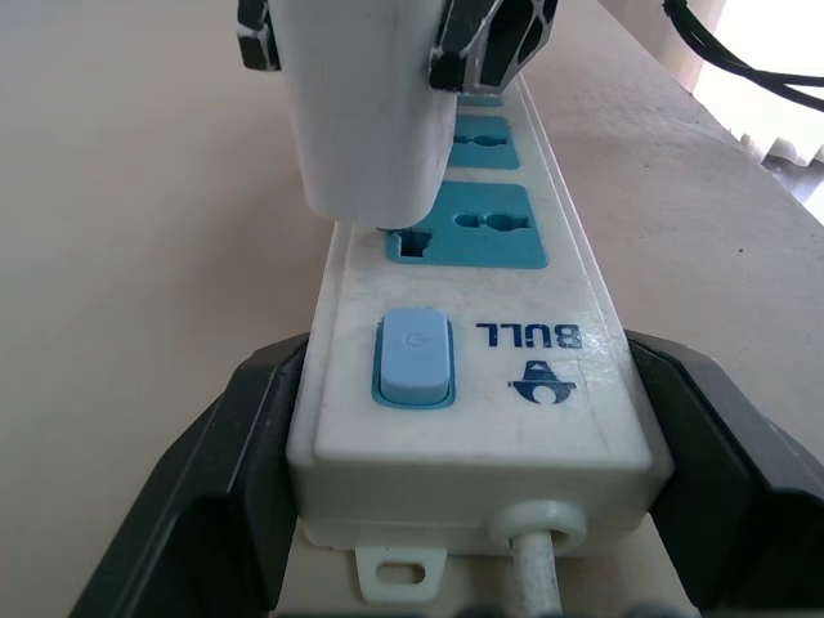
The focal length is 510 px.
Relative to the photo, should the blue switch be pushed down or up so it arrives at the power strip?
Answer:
down
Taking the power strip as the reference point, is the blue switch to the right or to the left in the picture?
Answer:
left
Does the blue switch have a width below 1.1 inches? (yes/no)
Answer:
yes
